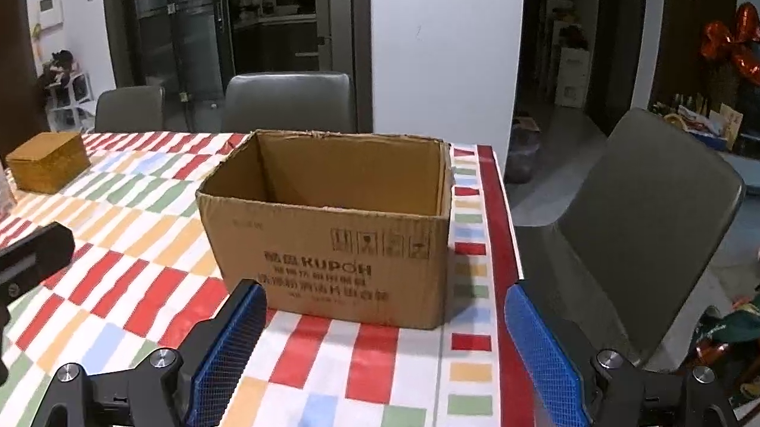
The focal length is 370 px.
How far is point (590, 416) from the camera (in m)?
0.06
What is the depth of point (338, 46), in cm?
161.3
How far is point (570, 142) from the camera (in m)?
2.51
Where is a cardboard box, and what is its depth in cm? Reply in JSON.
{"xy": [336, 221], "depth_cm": 28.4}
